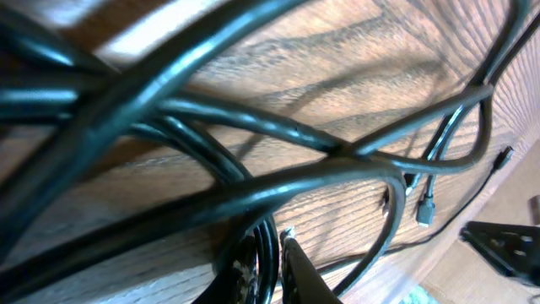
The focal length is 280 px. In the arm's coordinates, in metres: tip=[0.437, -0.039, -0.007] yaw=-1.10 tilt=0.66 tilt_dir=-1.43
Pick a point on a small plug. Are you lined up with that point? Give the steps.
Small plug: pixel (426, 206)
Going straight down, the gripper lands at: (268, 249)
Offset right in the image ≈ 0.172 m
Offset up in the image ≈ -0.096 m, ignoring height (the point only appears above the landing spot because of the viewpoint)
Image right, in the arm's axes = (cos(yaw), sin(yaw)) = (cos(-1.10), sin(-1.10)) = (0.454, -0.891)
Image up, in the arm's axes = (-sin(yaw), cos(yaw)) = (0.891, 0.454)
Move = offset right * image right + offset up * image up = 0.172 * (0.454, -0.891) + (-0.096) * (0.891, 0.454) = (-0.007, -0.197) m
New position = tip + move = (0.437, -0.039) + (-0.007, -0.197) = (0.430, -0.236) m
Length of the move = sqrt((-0.007)^2 + (-0.197)^2) = 0.197 m
Lined up (within 0.02 m)? 0.197 >= 0.02, so no
